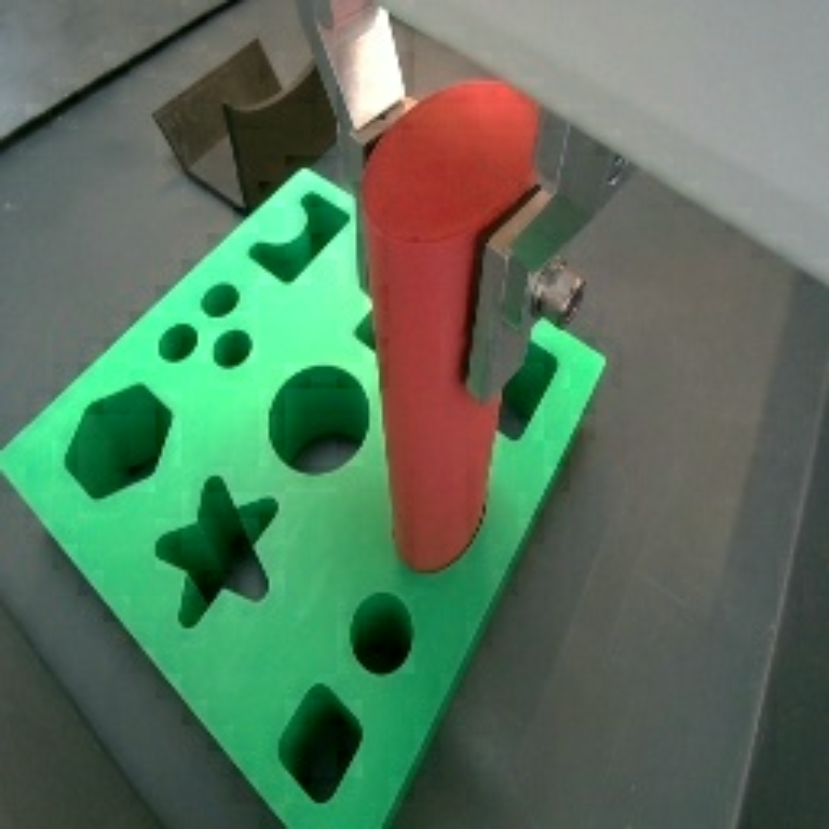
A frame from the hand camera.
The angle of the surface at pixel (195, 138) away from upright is 29°.
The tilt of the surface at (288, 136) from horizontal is 88°.
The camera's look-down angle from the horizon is 54°.
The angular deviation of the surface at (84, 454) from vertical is 6°.
